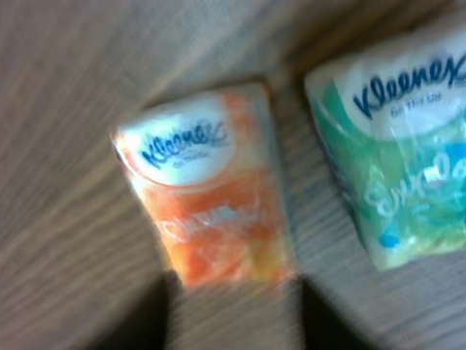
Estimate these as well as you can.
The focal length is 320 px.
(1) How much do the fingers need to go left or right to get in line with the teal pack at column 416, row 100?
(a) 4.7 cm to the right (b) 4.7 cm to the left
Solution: a
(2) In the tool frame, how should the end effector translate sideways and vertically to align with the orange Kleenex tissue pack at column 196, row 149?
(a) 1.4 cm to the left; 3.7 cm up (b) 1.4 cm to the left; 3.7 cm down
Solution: a
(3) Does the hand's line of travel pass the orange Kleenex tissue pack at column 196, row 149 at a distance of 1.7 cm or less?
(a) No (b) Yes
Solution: a
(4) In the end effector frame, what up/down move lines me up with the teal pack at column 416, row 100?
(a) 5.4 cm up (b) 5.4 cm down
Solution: a
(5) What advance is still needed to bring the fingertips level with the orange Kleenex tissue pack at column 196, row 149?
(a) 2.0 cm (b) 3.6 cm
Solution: a
